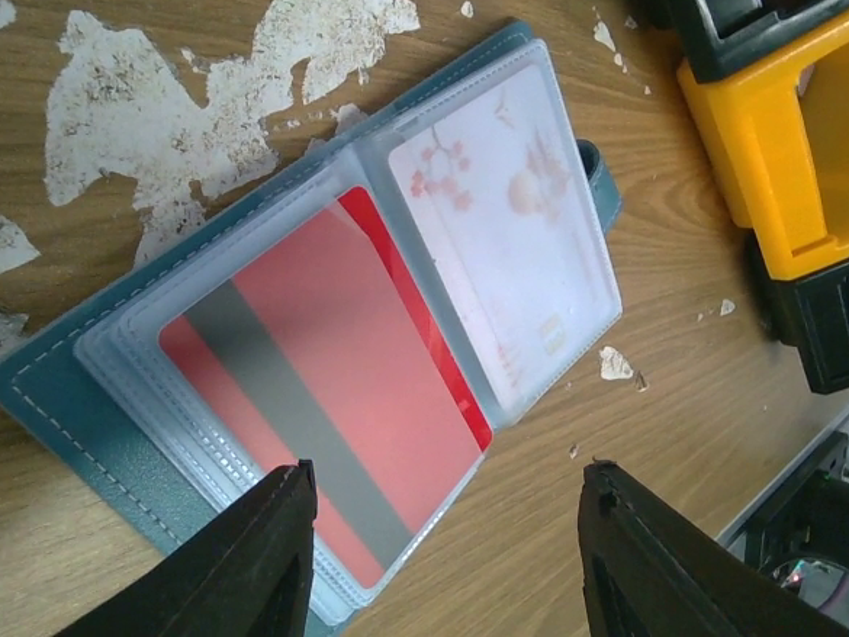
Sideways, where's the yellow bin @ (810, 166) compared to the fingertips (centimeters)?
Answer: Right 14.8 centimetres
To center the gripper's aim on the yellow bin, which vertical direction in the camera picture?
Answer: Up
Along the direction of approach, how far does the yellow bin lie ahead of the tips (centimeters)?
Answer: Around 15.7 centimetres
